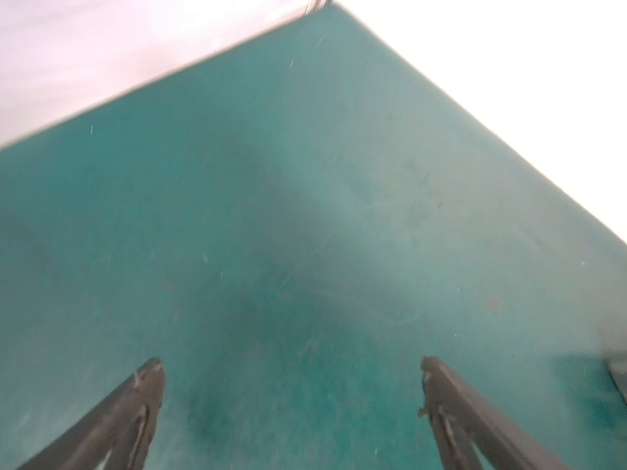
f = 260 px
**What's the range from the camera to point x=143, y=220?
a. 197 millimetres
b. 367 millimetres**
a

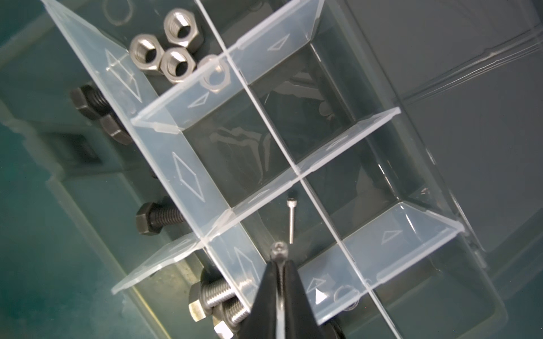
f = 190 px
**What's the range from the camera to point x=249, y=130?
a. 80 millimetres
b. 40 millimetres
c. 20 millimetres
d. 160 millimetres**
d

